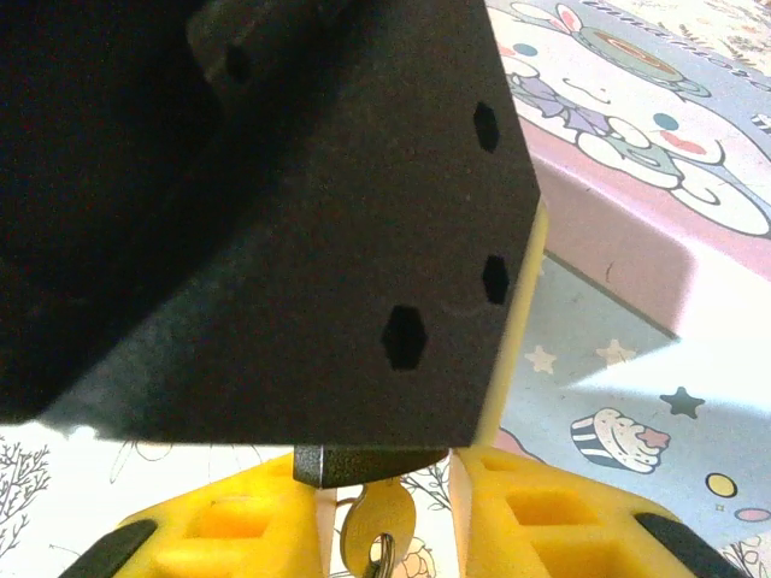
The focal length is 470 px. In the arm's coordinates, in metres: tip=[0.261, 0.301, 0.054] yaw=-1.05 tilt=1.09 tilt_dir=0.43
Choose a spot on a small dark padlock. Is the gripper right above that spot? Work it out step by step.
Small dark padlock: at (363, 463)
Where the gripper would land: (394, 467)
Offset right in the picture ~ -0.008 m
Offset up in the picture ~ -0.007 m
Picture right, in the arm's axes = (cos(yaw), sin(yaw)) = (cos(-1.05), sin(-1.05)) = (0.498, -0.867)
Picture up, in the arm's axes = (-sin(yaw), cos(yaw)) = (0.867, 0.498)
Move = offset right * picture right + offset up * picture up = -0.008 * (0.498, -0.867) + (-0.007) * (0.867, 0.498) = (-0.010, 0.003) m
Goal = tip + move = (0.261, 0.301) + (-0.010, 0.003) = (0.251, 0.304) m
Length of the move = sqrt((-0.010)**2 + 0.003**2) = 0.010 m
Lined up (within 0.02 m)? 0.010 < 0.02, so yes
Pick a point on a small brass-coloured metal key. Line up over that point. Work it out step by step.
Small brass-coloured metal key: at (376, 524)
Where the gripper would land: (394, 467)
Offset right in the picture ~ -0.004 m
Offset up in the picture ~ -0.011 m
Picture right, in the arm's axes = (cos(yaw), sin(yaw)) = (cos(-1.05), sin(-1.05)) = (0.498, -0.867)
Picture up, in the arm's axes = (-sin(yaw), cos(yaw)) = (0.867, 0.498)
Move = offset right * picture right + offset up * picture up = -0.004 * (0.498, -0.867) + (-0.011) * (0.867, 0.498) = (-0.012, -0.002) m
Goal = tip + move = (0.261, 0.301) + (-0.012, -0.002) = (0.249, 0.299) m
Length of the move = sqrt((-0.012)**2 + (-0.002)**2) = 0.012 m
Already lined up (within 0.02 m)? 0.012 < 0.02, so yes
